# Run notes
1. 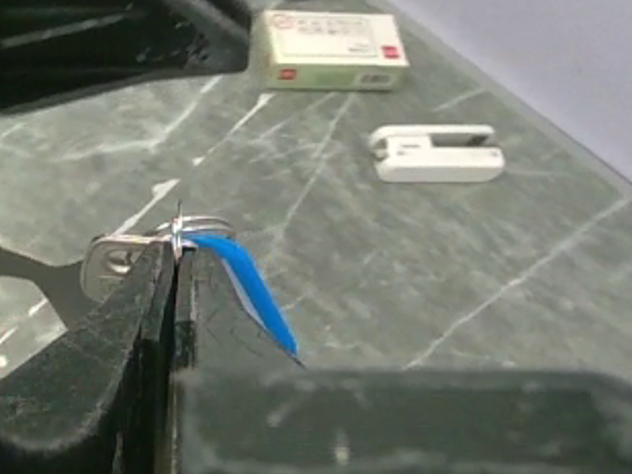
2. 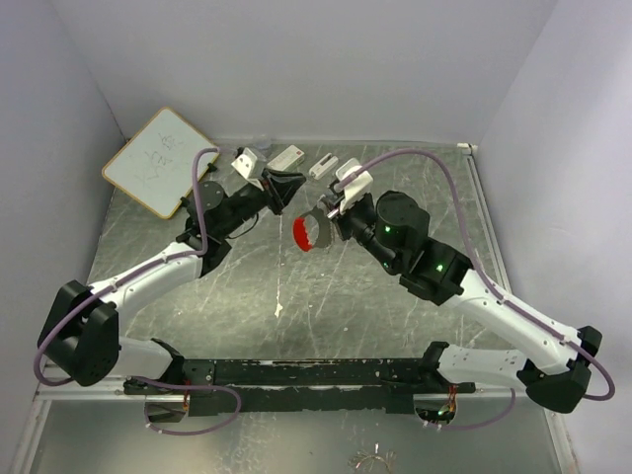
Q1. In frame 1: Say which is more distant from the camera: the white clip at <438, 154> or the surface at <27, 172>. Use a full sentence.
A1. Of the white clip at <438, 154> and the surface at <27, 172>, the one sitting further away is the white clip at <438, 154>.

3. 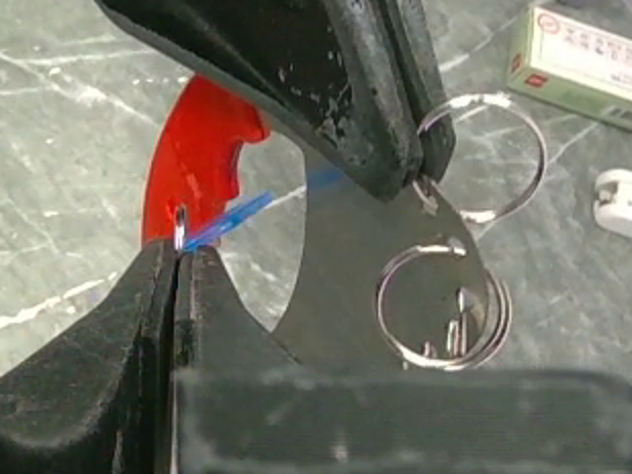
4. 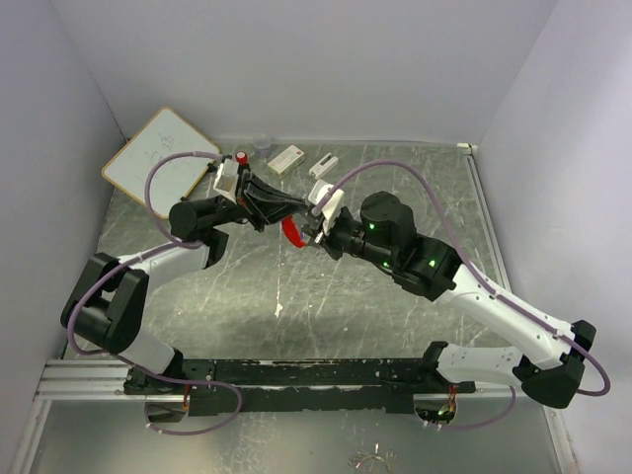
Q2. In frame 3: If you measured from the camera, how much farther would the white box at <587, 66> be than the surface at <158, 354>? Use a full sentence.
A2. The depth gap between the surface at <158, 354> and the farther white box at <587, 66> is 0.493 meters.

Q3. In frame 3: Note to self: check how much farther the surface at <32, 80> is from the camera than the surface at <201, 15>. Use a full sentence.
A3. The additional distance from the camera to the surface at <32, 80>, beyond the surface at <201, 15>, is 0.322 meters.

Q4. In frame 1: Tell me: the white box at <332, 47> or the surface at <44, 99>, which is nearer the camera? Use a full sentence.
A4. Weighing the white box at <332, 47> against the surface at <44, 99> for camera distance, the nearer is the surface at <44, 99>.

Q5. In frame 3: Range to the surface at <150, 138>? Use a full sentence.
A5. From the lens, the surface at <150, 138> is about 0.498 meters away.

